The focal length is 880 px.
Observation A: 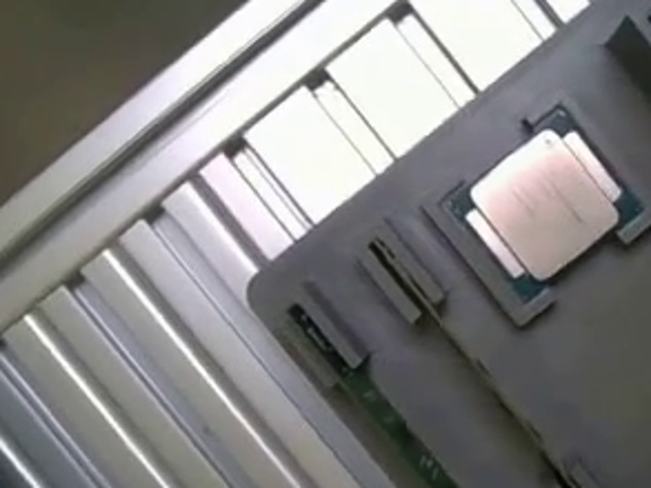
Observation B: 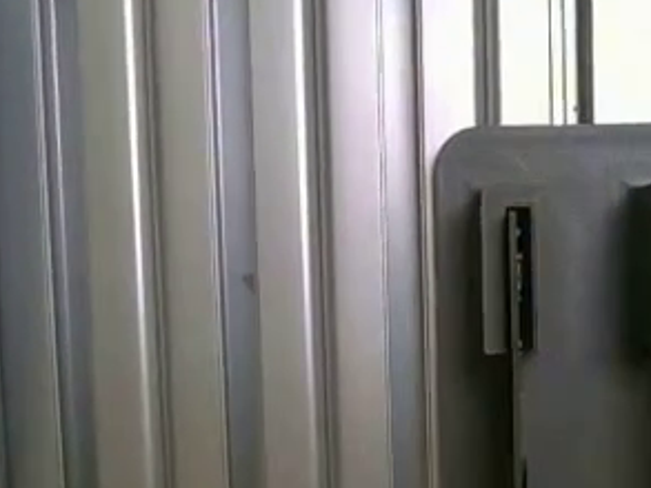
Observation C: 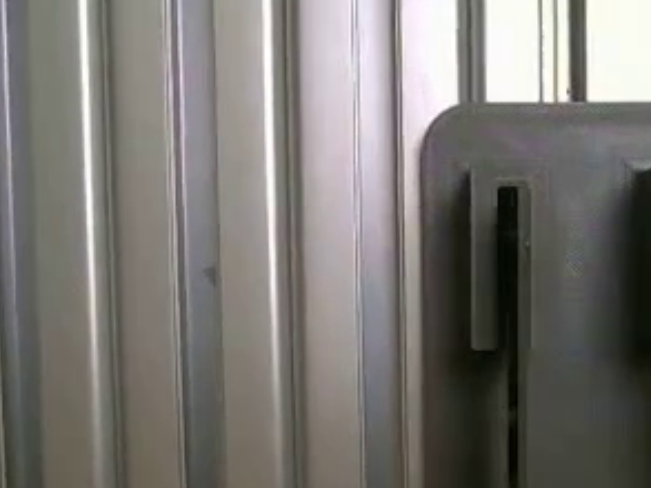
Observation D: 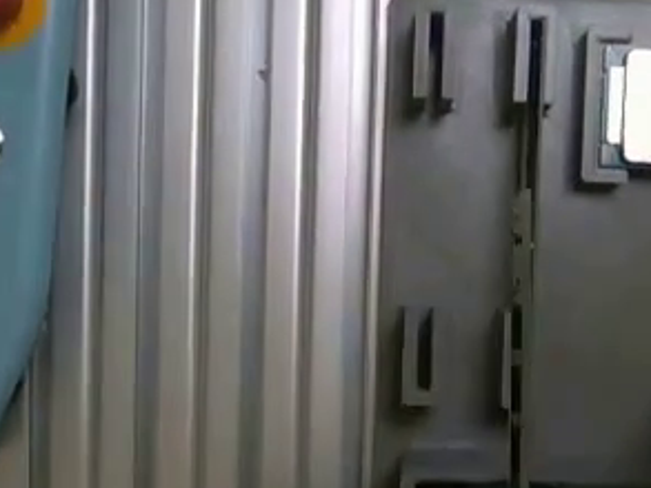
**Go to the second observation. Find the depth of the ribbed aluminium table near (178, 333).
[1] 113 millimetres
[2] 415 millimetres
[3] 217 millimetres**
3

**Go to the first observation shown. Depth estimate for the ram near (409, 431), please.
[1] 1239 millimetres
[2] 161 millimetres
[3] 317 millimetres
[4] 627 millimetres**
3

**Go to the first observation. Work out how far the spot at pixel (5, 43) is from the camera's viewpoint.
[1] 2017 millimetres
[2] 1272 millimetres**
2

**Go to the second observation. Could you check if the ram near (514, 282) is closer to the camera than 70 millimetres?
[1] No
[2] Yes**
1

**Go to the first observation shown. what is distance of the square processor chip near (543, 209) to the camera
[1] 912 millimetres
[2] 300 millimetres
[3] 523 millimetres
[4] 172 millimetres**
2

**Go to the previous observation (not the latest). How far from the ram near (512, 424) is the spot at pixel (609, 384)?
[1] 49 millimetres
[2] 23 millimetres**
2

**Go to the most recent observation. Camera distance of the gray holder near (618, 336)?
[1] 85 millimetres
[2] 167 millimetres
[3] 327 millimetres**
3

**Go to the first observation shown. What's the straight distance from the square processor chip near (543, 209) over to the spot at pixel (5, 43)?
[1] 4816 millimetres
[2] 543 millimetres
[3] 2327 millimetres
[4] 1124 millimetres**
4

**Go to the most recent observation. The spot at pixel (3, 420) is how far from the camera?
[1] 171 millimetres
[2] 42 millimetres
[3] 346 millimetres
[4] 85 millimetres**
3

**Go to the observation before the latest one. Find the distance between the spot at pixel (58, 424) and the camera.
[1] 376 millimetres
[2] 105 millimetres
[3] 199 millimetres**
3

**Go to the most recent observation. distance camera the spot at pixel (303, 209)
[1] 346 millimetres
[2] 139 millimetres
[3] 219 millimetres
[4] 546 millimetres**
1

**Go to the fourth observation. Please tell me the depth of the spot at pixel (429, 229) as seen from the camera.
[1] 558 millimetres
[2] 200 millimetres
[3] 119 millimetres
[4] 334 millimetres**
4

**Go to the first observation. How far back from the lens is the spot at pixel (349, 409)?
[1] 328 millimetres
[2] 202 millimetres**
1

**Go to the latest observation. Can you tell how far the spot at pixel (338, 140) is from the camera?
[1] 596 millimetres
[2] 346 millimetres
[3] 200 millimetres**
2

